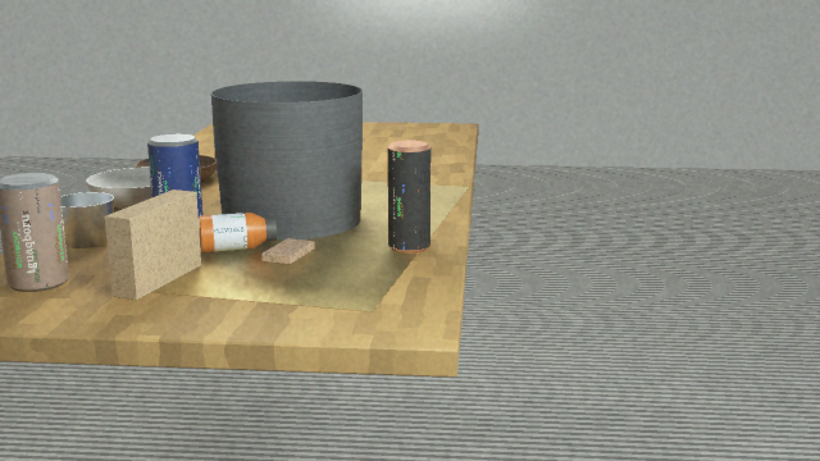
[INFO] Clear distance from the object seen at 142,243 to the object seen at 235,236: 1.1in
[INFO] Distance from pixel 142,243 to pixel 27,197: 5.2in
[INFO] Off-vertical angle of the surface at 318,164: 2°
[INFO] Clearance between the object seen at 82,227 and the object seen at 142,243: 5.1in
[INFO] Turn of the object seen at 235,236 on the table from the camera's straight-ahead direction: 75°
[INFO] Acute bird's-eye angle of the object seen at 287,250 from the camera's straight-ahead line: 20°
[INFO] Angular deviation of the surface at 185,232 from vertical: 0°
